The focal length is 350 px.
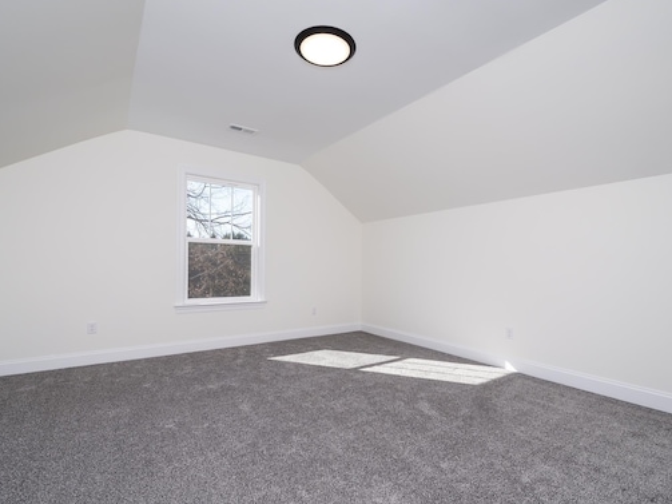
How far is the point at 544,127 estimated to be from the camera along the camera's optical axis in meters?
2.67

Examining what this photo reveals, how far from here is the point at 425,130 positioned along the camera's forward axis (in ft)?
10.8

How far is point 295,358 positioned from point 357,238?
2369 millimetres

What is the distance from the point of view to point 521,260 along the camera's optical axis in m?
3.39

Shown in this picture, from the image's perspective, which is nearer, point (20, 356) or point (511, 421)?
point (511, 421)

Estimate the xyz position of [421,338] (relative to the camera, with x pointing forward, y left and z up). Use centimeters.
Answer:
(439, -110, -111)

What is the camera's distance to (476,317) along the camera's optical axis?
3.77 meters

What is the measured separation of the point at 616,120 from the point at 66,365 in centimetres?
501

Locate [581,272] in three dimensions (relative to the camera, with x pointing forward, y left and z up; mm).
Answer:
(2927, -2096, -175)

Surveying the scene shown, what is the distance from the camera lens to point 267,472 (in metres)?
1.69

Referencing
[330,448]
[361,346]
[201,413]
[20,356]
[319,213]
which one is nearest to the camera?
[330,448]

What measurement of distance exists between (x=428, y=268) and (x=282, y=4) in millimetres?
3237

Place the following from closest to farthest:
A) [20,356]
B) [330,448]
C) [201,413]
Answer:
1. [330,448]
2. [201,413]
3. [20,356]

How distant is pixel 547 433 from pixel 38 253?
4.40m

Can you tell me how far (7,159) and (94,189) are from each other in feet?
2.16

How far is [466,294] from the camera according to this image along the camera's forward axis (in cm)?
389

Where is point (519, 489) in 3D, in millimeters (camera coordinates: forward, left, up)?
(1540, -837, -1086)

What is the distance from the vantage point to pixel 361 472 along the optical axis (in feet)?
5.53

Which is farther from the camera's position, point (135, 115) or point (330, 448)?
point (135, 115)

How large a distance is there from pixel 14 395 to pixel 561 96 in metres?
4.56

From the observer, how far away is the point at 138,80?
2785 millimetres

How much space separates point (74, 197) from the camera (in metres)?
3.50
